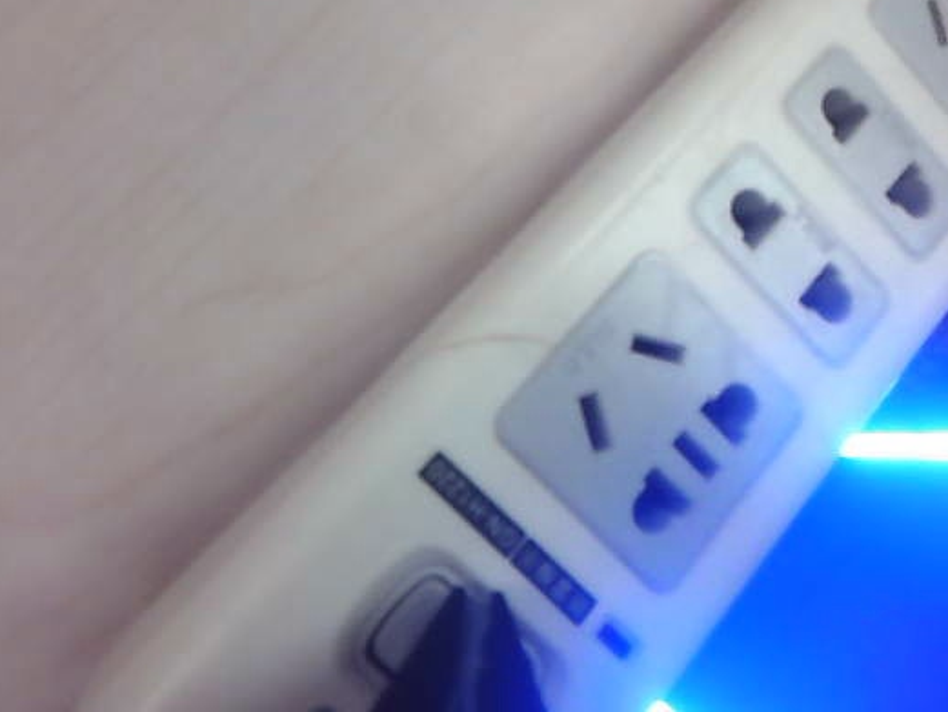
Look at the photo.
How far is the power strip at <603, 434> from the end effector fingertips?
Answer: roughly 28 millimeters
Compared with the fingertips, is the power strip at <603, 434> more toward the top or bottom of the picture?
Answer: top
